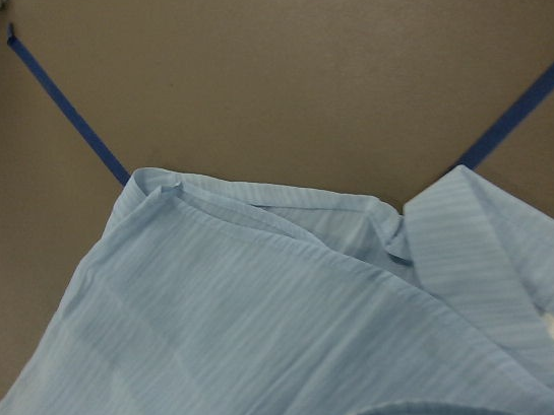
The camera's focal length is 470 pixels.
camera-to-spot at (281, 278) distance:
279 millimeters
sensor-to-spot at (488, 162) distance:
251 millimeters
camera range to the spot at (124, 183):
344 millimeters
range the spot at (488, 162) to the spot at (208, 231):
171 millimeters
the spot at (208, 231) distance from lens:
305 millimeters
the spot at (210, 304) depth estimate:
293 millimeters
distance camera to the spot at (382, 25):
279 millimeters
